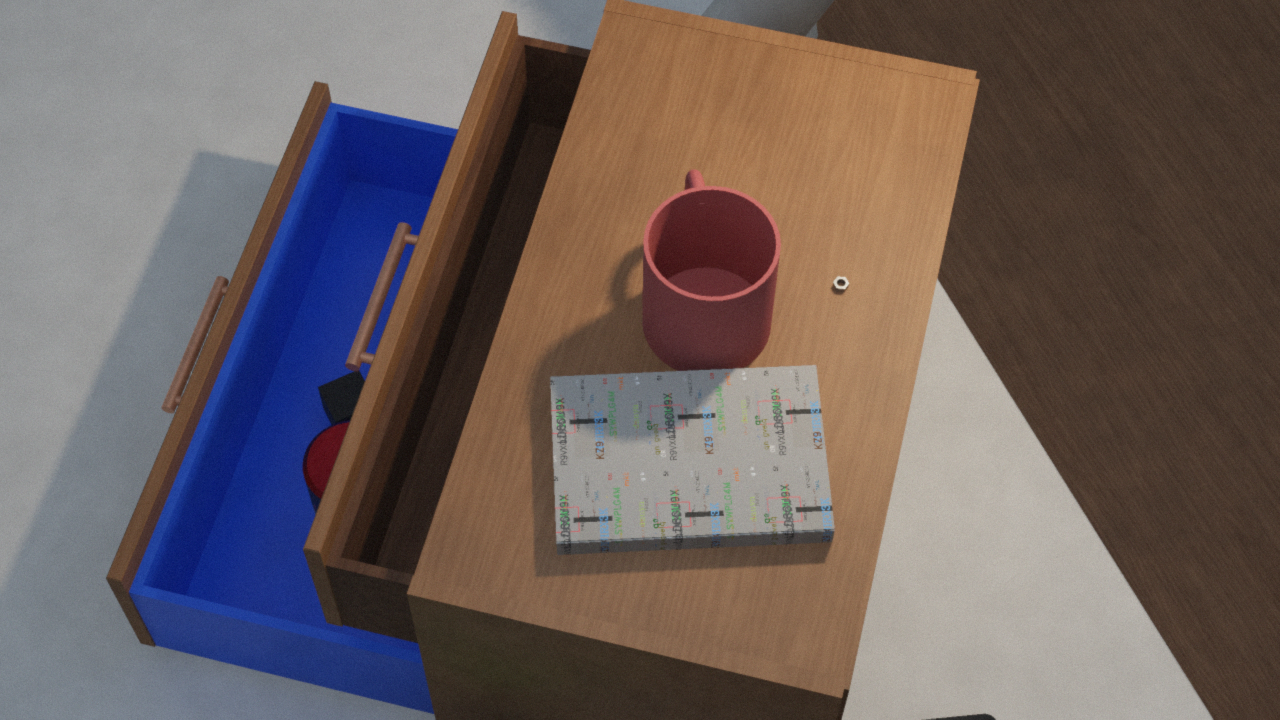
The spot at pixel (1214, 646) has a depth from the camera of two hundred forty-one centimetres.
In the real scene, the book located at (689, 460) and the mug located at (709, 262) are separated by sixteen centimetres, point to point.
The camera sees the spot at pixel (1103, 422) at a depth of two hundred fifty-six centimetres.
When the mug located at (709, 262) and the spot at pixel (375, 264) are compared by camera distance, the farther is the spot at pixel (375, 264).
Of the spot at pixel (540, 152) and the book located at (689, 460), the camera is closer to the book located at (689, 460).
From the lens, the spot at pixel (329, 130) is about one hundred seventy-two centimetres away.
